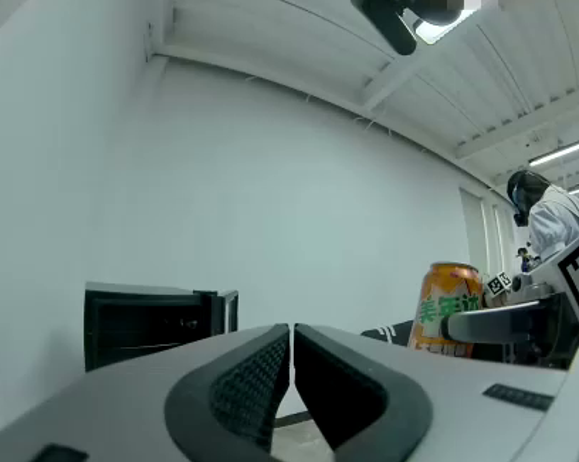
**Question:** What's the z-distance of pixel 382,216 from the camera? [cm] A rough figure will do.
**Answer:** 211 centimetres

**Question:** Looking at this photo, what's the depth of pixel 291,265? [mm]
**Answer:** 1632 millimetres

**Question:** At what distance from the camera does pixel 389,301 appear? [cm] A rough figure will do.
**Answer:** 197 centimetres

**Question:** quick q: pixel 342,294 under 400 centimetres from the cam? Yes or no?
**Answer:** Yes

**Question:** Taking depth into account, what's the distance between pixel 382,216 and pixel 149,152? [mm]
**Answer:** 2163 millimetres

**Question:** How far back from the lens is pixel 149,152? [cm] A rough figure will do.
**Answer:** 132 centimetres

